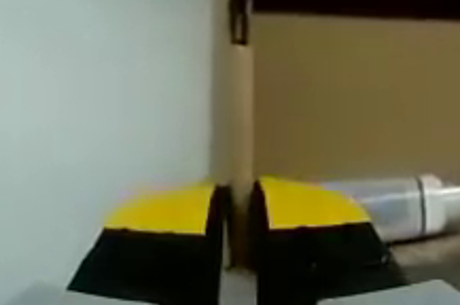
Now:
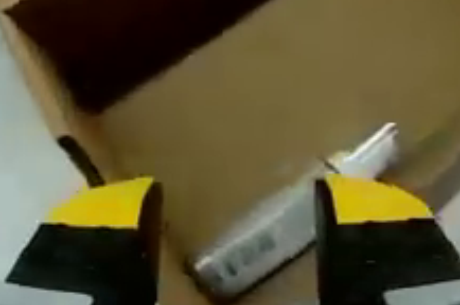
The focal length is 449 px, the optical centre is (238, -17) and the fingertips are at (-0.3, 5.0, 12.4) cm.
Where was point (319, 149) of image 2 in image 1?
[419, 165]
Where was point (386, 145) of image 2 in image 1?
out of view
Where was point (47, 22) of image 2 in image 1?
out of view
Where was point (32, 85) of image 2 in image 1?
out of view
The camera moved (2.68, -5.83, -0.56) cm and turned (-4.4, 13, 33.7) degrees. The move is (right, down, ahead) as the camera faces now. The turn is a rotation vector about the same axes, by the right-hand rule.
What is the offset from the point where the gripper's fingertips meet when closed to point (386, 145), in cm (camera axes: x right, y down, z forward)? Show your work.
In image 1: out of view, so can't triangulate
Depth: about 20.0 cm
Right of the camera: about 7.2 cm
Down from the camera: about 7.9 cm
Offset = (right, down, depth) - fingertips = (7.2, 7.9, 20.0) - (-0.3, 5.0, 12.4) = (7.5, 2.9, 7.6) cm
Would closing now pinch that exact spot? no
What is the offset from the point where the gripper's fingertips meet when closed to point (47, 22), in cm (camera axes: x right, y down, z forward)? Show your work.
In image 1: out of view, so can't triangulate
Depth: about 18.5 cm
Right of the camera: about -8.4 cm
Down from the camera: about 1.7 cm
Offset = (right, down, depth) - fingertips = (-8.4, 1.7, 18.5) - (-0.3, 5.0, 12.4) = (-8.1, -3.3, 6.1) cm
Would closing now pinch that exact spot? no
